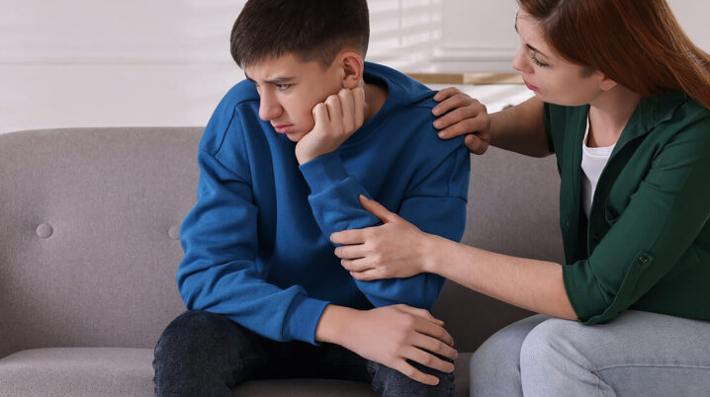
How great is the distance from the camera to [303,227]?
1.53 m

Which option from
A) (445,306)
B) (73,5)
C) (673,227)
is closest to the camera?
(673,227)

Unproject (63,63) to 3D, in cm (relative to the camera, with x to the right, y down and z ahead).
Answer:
(-98, -45, 313)

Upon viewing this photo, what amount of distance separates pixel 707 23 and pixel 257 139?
7.47ft

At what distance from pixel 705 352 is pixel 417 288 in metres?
0.42

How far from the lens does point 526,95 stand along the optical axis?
3571 mm

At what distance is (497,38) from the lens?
3576 millimetres

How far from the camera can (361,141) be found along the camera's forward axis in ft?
4.99

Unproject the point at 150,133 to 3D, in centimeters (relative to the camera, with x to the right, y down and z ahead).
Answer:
(-43, -14, 198)

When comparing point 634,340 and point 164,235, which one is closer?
point 634,340

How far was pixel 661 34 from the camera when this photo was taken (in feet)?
4.17

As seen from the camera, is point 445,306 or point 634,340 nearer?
point 634,340

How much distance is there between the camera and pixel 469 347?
1.87 meters

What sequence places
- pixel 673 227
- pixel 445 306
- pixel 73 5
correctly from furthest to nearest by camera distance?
pixel 73 5 > pixel 445 306 > pixel 673 227

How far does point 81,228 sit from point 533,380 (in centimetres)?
103

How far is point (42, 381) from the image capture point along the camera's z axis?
152 cm

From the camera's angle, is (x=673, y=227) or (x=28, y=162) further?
(x=28, y=162)

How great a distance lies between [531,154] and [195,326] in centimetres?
68

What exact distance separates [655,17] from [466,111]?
38 cm

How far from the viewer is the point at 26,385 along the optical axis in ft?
4.95

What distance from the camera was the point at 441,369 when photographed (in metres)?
1.35

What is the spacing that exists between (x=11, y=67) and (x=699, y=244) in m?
2.44

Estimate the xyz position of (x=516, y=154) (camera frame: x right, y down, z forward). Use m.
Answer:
(0.34, -0.09, 1.94)
